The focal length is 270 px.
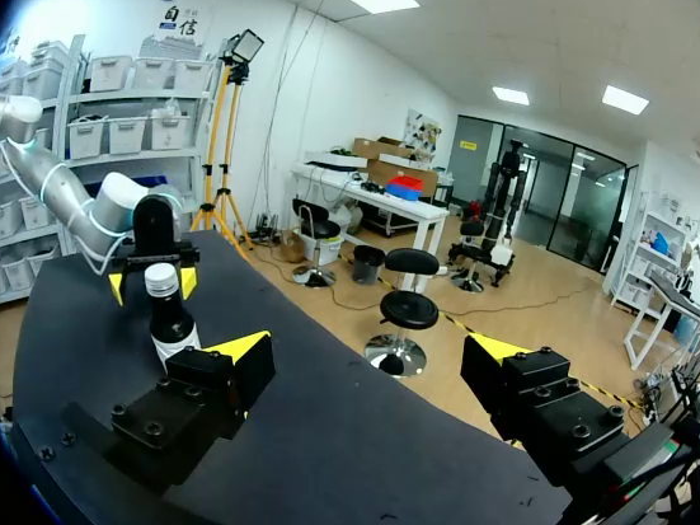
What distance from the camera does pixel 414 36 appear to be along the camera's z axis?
2265 mm

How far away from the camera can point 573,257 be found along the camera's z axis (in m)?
3.973

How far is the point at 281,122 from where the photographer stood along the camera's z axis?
7.825ft

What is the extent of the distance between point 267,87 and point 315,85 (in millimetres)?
602

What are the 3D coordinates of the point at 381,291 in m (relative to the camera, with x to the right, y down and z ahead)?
(0.261, 0.242, 2.199)

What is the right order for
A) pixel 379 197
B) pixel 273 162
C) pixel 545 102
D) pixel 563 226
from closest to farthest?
pixel 379 197
pixel 273 162
pixel 545 102
pixel 563 226

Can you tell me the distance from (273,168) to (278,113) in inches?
22.52

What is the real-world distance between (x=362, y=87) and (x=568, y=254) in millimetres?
4877

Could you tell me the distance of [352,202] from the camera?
3.258 m

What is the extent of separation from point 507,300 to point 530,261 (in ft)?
6.012

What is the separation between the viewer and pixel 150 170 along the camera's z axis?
164.0cm

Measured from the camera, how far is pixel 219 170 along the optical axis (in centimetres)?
209.1

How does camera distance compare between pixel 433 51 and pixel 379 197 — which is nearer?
pixel 379 197

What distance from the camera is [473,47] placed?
214.7cm

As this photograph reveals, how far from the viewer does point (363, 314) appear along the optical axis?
1.897m

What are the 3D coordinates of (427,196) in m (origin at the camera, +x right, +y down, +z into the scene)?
(0.956, -0.819, 3.154)

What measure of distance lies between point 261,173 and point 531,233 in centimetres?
502.5

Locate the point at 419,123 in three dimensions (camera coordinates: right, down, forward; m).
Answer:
(1.164, -2.363, 4.023)

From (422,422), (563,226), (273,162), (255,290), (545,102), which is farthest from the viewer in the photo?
(563,226)

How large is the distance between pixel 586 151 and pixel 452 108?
2.980 metres

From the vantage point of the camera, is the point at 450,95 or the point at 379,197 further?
the point at 450,95

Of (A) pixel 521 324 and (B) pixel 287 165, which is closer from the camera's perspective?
(A) pixel 521 324

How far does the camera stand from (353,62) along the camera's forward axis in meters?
2.602
